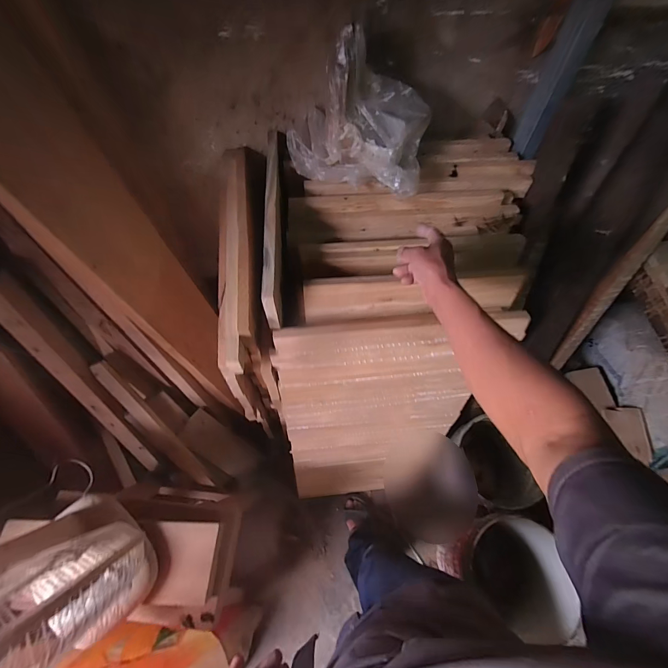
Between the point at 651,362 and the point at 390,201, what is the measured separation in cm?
126.2

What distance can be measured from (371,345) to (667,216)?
88.4 cm

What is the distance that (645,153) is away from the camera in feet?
2.367

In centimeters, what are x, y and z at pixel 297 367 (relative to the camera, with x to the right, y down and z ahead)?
(-7.2, 6.6, 65.1)

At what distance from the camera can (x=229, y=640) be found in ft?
3.607

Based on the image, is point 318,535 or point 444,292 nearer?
point 444,292

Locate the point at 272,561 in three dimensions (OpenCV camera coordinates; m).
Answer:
(-0.229, 0.848, 1.237)

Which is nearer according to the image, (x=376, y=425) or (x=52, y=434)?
(x=376, y=425)

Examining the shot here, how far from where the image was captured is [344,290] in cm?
63.0

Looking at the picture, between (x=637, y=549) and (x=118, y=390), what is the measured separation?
3.981ft

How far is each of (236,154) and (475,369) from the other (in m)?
0.669

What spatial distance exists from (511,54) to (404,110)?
247 millimetres

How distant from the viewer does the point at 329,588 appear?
1194 mm

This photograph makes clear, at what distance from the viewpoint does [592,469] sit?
0.261 metres

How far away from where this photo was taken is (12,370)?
0.884m

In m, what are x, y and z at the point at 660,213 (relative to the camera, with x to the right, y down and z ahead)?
(0.815, -0.301, 0.831)

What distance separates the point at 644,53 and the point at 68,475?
5.695ft

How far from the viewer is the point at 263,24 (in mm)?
570

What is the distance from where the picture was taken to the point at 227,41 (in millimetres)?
582

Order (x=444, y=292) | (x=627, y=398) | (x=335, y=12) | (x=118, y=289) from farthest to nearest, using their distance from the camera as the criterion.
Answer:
(x=627, y=398) → (x=118, y=289) → (x=335, y=12) → (x=444, y=292)

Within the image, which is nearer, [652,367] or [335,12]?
[335,12]

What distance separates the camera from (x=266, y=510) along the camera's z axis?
129.3 cm

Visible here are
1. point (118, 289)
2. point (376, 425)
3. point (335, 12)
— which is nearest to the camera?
point (335, 12)
